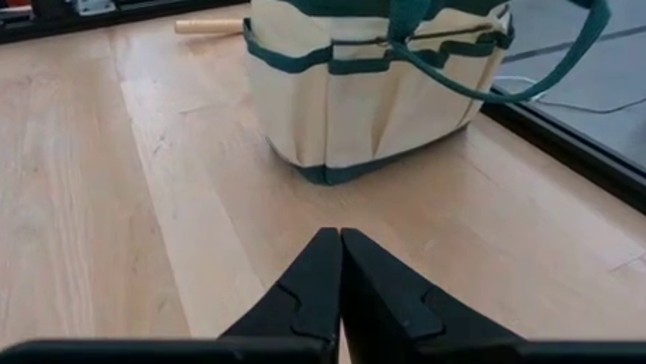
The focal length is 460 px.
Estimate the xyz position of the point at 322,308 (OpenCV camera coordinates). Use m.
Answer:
(0.000, 0.018, 0.067)

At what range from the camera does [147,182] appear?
34.4 centimetres

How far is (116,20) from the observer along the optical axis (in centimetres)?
63.7

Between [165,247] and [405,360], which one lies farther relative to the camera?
[165,247]

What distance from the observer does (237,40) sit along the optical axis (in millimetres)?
581

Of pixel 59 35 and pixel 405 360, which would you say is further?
pixel 59 35

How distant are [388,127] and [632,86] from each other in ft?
8.344

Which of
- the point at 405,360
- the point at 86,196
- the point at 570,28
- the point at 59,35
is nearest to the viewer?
the point at 405,360

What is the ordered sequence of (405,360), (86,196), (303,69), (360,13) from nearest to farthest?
(405,360) < (360,13) < (303,69) < (86,196)

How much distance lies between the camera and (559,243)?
0.982ft

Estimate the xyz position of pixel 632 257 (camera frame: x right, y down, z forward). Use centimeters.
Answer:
(18.7, 4.6, 29.0)

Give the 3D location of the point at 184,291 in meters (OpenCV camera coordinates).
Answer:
(-0.082, 0.064, 0.263)

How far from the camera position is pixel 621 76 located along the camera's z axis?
2.430 meters

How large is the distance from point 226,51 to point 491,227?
1.263 ft

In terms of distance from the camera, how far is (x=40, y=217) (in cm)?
31.1

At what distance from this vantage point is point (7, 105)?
44.4 centimetres

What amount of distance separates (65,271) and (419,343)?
0.278 metres

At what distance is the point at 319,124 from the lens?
0.296 meters

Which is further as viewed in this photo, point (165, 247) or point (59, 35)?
point (59, 35)

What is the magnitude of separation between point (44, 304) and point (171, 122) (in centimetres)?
20.8

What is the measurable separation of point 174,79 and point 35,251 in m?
0.260

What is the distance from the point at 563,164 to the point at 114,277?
13.20 inches

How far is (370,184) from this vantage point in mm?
345
